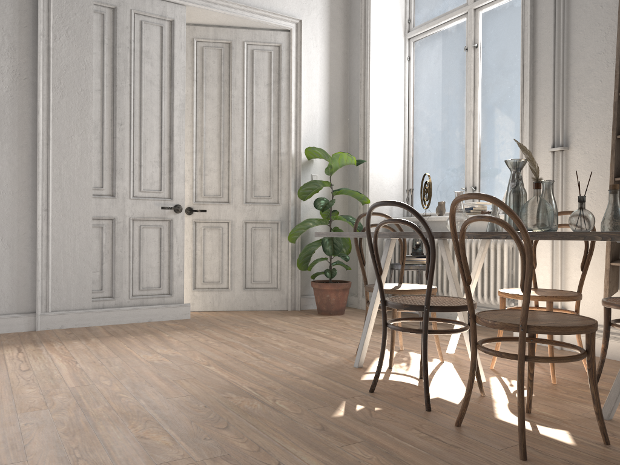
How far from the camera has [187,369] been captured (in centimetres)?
303

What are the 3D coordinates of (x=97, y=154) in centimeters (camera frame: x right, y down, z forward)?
(-177, -69, 447)

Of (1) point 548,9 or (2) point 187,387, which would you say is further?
(1) point 548,9

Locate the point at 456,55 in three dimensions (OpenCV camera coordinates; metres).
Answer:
(1.40, -1.74, 5.14)

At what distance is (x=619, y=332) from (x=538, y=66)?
1.89 m

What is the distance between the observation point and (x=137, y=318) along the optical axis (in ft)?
15.0

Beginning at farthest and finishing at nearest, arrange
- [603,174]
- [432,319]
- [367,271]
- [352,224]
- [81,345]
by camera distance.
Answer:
[367,271]
[352,224]
[81,345]
[603,174]
[432,319]

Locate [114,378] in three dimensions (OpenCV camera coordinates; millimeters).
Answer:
(-1031, 742, 2828)

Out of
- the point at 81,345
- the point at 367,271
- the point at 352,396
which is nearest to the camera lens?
the point at 352,396

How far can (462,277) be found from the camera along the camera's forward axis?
2.15 meters

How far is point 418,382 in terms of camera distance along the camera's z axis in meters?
2.78

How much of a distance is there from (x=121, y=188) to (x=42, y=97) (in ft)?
2.98

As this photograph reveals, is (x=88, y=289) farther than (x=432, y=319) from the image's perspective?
Yes

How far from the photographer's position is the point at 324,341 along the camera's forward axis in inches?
151

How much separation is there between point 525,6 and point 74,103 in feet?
11.6

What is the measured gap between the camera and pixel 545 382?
110 inches

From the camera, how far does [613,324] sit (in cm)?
262

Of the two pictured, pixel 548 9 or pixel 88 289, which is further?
pixel 88 289

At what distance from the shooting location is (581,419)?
2.24m

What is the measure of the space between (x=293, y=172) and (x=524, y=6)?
2507 mm

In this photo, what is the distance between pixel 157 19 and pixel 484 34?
9.57ft

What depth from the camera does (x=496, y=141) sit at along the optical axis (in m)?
4.74

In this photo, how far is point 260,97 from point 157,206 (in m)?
1.56
